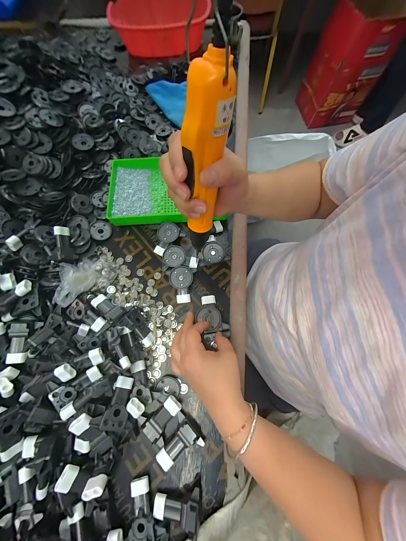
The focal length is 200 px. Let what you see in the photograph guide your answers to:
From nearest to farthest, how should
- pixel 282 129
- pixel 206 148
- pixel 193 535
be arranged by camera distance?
pixel 206 148 < pixel 193 535 < pixel 282 129

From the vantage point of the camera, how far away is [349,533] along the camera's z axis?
189 mm

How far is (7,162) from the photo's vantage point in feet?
1.276

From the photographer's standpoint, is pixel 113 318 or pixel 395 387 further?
pixel 113 318

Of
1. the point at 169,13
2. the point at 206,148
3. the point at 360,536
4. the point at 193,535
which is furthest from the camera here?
the point at 169,13

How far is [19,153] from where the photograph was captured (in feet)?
1.300

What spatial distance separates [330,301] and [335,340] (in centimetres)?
4.4

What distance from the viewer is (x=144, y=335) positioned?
13.05 inches

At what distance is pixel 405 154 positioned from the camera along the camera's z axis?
192 mm

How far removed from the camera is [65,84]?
433 millimetres

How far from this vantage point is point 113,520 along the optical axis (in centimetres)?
28.0

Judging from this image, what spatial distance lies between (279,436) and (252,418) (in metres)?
0.052

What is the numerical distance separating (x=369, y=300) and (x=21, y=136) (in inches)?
24.93

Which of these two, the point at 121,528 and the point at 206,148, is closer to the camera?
the point at 206,148

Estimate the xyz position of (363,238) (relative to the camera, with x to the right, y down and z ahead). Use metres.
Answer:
(0.175, -0.035, 0.213)

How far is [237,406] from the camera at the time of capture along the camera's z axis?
233 mm

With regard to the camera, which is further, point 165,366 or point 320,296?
point 165,366

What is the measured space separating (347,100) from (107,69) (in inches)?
75.23

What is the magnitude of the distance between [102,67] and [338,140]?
187.6cm

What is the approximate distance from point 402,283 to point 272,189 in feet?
0.602

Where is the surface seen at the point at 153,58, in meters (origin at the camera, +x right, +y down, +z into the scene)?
(-0.147, -0.634, 0.585)

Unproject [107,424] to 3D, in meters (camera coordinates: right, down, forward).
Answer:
(-0.131, 0.211, 0.269)

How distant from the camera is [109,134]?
0.435m
